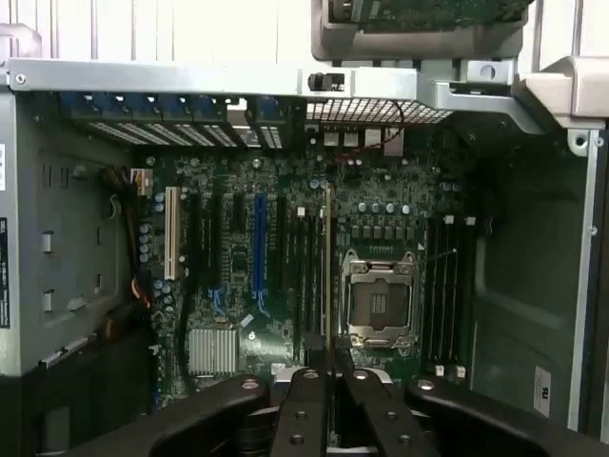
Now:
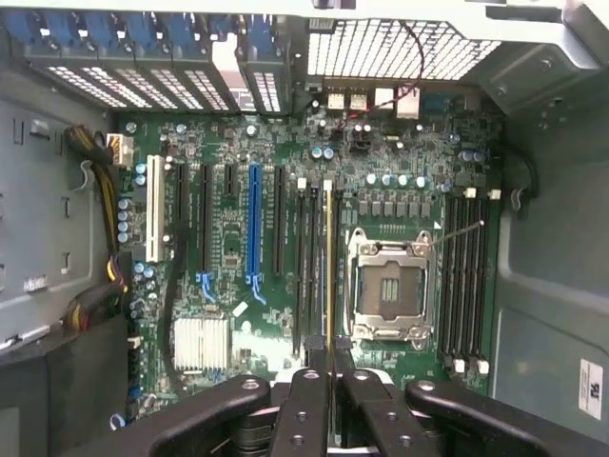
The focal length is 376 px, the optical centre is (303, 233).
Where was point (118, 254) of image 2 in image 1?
[140, 273]
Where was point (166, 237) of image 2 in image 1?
[182, 258]
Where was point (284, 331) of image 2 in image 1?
[286, 340]
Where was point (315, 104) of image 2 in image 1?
[313, 141]
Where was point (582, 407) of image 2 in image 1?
[536, 407]
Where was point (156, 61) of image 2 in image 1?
[180, 120]
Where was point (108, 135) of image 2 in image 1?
[132, 170]
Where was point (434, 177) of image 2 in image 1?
[418, 204]
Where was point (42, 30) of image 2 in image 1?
[86, 96]
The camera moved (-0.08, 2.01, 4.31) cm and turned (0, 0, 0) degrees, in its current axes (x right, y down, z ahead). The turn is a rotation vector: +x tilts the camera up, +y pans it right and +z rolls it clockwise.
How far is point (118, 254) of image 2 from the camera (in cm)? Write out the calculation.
Match in image 1: (140, 273)
Lens distortion: small
With the camera's turn undone = (140, 273) rotated by (0, 0, 0) degrees = (140, 273)
Parallax in x = 140 − 118 = 22 px
Pixels from centre = 140 − 303 = -163 px
Depth = (focal length × move right − pixels from centre × move ahead) / parallax = (376 × (-0.08) − (-163) × 4.31) / 22 = (-30.08 − (-702.53)) / 22 = 672.45 / 22 = 30.6 cm
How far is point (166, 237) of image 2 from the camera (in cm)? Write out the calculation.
Match in image 1: (182, 258)
Lens distortion: small
With the camera's turn undone = (182, 258) rotated by (0, 0, 0) degrees = (182, 258)
Parallax in y = 258 − 237 = 21 px
Pixels from centre = 258 − 233 = 25 px
Depth = (focal length × move down − pixels from centre × move ahead) / parallax = (376 × 2.01 − 25 × 4.31) / 21 = (755.76 − 107.75) / 21 = 648.01 / 21 = 30.9 cm
